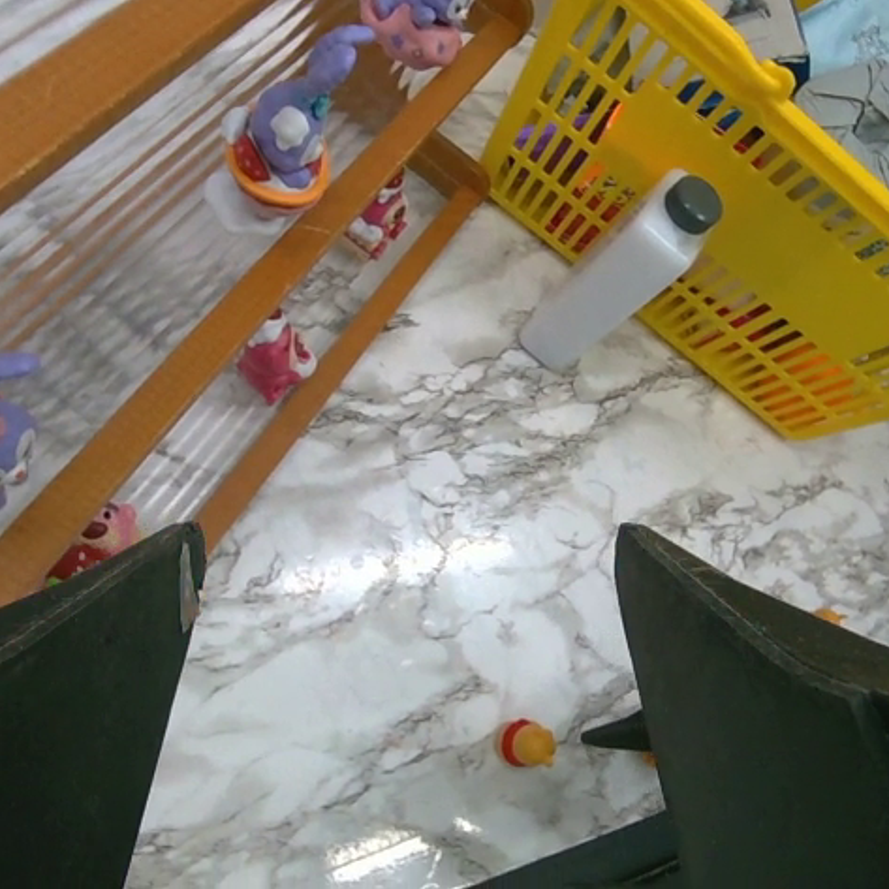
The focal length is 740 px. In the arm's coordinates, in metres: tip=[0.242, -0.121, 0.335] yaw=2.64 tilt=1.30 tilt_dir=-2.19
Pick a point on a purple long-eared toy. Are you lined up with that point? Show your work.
Purple long-eared toy: pixel (288, 119)
Where the gripper would land if lowered straight down: (206, 681)
Offset right in the image ≈ -0.020 m (as if seen from straight overhead; perspective puts the point's pixel right of the landing spot)
Offset up in the image ≈ 0.191 m
Image right, in the arm's axes = (cos(yaw), sin(yaw)) = (cos(2.64), sin(2.64)) = (-0.877, 0.481)
Image up, in the arm's axes = (-sin(yaw), cos(yaw)) = (-0.481, -0.877)
Move = offset right * image right + offset up * image up = -0.020 * (-0.877, 0.481) + 0.191 * (-0.481, -0.877) = (-0.074, -0.177) m
Target = tip + move = (0.242, -0.121) + (-0.074, -0.177) = (0.168, -0.298) m
Distance to move = sqrt((-0.074)^2 + (-0.177)^2) = 0.192 m
Lined up (within 0.02 m)? 0.192 >= 0.02, so no
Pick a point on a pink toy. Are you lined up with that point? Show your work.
Pink toy: pixel (275, 363)
Where the gripper would land if lowered straight down: (206, 681)
Offset right in the image ≈ 0.011 m
Offset up in the image ≈ 0.175 m
Image right, in the arm's axes = (cos(yaw), sin(yaw)) = (cos(2.64), sin(2.64)) = (-0.877, 0.481)
Image up, in the arm's axes = (-sin(yaw), cos(yaw)) = (-0.481, -0.877)
Move = offset right * image right + offset up * image up = 0.011 * (-0.877, 0.481) + 0.175 * (-0.481, -0.877) = (-0.094, -0.148) m
Target = tip + move = (0.242, -0.121) + (-0.094, -0.148) = (0.148, -0.269) m
Distance to move = sqrt((-0.094)^2 + (-0.148)^2) = 0.175 m
Lined up (within 0.02 m)? 0.175 >= 0.02, so no
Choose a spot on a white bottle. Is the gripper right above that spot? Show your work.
White bottle: pixel (647, 250)
Where the gripper would land if lowered straight down: (206, 681)
Offset right in the image ≈ 0.218 m
Offset up in the image ≈ 0.252 m
Image right, in the arm's axes = (cos(yaw), sin(yaw)) = (cos(2.64), sin(2.64)) = (-0.877, 0.481)
Image up, in the arm's axes = (-sin(yaw), cos(yaw)) = (-0.481, -0.877)
Move = offset right * image right + offset up * image up = 0.218 * (-0.877, 0.481) + 0.252 * (-0.481, -0.877) = (-0.312, -0.116) m
Target = tip + move = (0.242, -0.121) + (-0.312, -0.116) = (-0.070, -0.237) m
Distance to move = sqrt((-0.312)^2 + (-0.116)^2) = 0.333 m
Lined up (within 0.02 m)? 0.333 >= 0.02, so no
